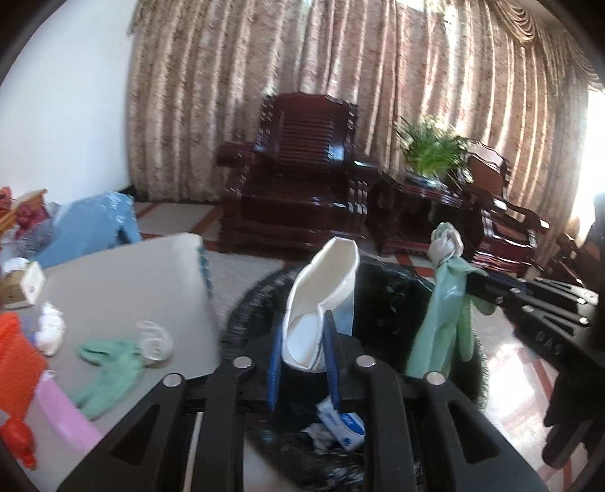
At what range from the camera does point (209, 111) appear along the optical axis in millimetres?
1525

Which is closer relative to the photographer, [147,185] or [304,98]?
[304,98]

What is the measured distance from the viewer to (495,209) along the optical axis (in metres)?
1.105

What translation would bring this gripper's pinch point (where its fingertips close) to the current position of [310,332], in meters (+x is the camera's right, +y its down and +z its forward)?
(0.004, 0.002, -0.019)

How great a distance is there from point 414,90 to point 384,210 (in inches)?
43.80

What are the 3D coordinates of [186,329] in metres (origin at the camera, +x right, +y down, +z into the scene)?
(-0.149, 0.092, 0.259)

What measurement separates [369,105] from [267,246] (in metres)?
1.330

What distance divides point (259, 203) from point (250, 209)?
0.065 metres

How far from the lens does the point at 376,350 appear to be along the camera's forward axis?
0.385m

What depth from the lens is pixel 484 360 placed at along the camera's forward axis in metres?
0.207

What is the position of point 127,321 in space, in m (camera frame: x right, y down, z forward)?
(-0.245, 0.089, 0.247)

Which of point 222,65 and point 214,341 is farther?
point 222,65

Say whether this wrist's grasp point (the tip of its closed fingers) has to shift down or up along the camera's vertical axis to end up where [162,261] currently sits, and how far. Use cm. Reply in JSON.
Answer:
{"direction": "up", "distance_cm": 2.8}

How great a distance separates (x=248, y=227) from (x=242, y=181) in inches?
9.94

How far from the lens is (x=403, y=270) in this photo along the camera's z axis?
1.179ft

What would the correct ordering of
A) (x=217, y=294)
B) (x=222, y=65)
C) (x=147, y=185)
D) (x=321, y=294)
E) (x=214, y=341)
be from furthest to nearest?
(x=147, y=185)
(x=222, y=65)
(x=217, y=294)
(x=214, y=341)
(x=321, y=294)

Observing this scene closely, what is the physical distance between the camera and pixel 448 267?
158mm

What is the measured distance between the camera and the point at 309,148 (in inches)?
59.67

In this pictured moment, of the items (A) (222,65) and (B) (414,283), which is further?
(A) (222,65)

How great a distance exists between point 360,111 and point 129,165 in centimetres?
230.3

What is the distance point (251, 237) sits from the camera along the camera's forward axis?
1217 millimetres

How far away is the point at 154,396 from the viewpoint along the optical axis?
0.177ft

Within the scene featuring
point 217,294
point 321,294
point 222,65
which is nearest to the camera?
point 321,294

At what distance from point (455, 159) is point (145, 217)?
7.870ft

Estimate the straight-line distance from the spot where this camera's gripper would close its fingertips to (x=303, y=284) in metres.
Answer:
0.020

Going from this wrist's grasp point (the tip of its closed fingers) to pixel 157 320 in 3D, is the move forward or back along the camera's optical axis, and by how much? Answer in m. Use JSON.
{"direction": "forward", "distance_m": 0.131}

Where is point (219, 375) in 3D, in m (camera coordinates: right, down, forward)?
(-0.029, 0.041, 0.069)
